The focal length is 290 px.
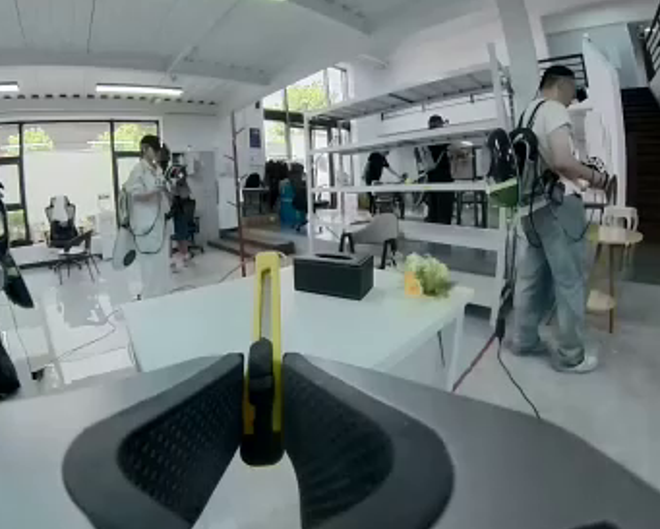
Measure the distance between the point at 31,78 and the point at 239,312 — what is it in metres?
4.940

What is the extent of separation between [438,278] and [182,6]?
3069mm

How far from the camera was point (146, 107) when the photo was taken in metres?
4.081

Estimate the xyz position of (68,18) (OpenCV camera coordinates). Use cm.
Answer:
(-235.5, -226.5, 145.2)

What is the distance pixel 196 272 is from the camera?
3.644m

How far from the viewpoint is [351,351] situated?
547 mm

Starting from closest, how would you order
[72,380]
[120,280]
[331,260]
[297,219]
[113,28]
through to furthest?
[331,260], [72,380], [113,28], [120,280], [297,219]

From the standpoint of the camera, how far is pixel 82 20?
5.093 ft

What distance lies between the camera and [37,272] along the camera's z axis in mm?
3149

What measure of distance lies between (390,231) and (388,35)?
2.078 m

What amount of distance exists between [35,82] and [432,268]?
536.4 centimetres

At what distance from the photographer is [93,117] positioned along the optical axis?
11.788 feet

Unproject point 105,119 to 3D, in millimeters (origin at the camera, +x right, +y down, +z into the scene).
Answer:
(-3901, -2507, 3794)

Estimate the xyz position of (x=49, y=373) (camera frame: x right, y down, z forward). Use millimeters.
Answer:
(-1744, 790, 1344)

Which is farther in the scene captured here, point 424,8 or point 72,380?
point 424,8

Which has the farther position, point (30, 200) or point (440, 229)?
point (30, 200)

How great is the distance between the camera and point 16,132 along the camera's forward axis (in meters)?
2.858

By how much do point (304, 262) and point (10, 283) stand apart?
5.630ft

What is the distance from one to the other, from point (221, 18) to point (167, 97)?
2740 millimetres

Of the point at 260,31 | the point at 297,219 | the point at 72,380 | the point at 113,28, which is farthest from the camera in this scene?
the point at 297,219

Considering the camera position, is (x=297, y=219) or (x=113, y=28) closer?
(x=113, y=28)

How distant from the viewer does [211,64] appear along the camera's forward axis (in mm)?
3179

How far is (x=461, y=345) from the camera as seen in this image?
192.2 centimetres
